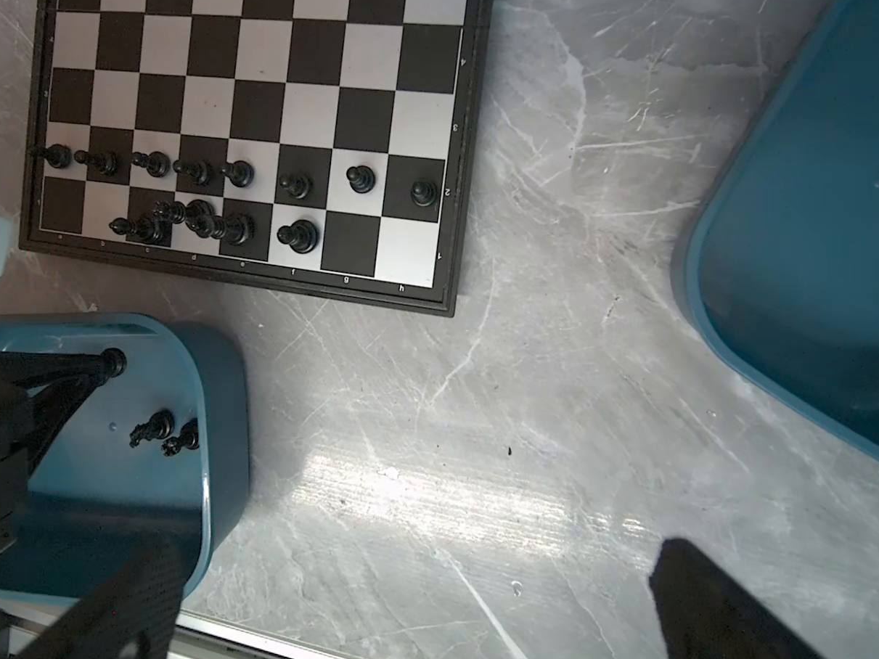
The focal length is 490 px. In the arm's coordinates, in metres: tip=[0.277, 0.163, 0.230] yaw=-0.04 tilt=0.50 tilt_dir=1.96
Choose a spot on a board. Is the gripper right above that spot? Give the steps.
Board: at (264, 16)
Spot straight below the gripper: (487, 366)
Gap right in the picture ≈ -0.137 m
Gap up in the picture ≈ 0.207 m
Picture right, in the arm's axes = (cos(yaw), sin(yaw)) = (cos(-0.04), sin(-0.04)) = (0.999, -0.040)
Picture up, in the arm's axes = (-sin(yaw), cos(yaw)) = (0.040, 0.999)
Move = gap right × picture right + gap up × picture up = -0.137 × (0.999, -0.040) + 0.207 × (0.040, 0.999) = (-0.129, 0.212) m
New position = tip + move = (0.277, 0.163) + (-0.129, 0.212) = (0.148, 0.375) m
Length of the move = √((-0.129)² + 0.212²) = 0.248 m
Lined up (within 0.02 m)? 0.248 ≥ 0.02, so no
